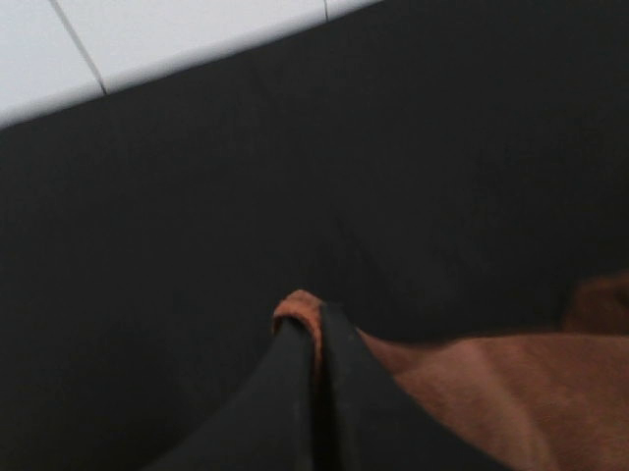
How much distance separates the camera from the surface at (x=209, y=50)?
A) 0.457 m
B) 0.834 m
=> B
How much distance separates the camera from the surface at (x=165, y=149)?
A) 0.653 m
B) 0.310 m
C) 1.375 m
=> A
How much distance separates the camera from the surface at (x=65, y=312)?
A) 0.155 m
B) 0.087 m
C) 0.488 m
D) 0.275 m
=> C
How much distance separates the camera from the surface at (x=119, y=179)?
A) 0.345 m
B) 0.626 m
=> B
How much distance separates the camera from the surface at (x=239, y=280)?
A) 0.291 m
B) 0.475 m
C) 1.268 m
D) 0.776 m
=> B
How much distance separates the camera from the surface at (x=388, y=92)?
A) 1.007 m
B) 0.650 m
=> B
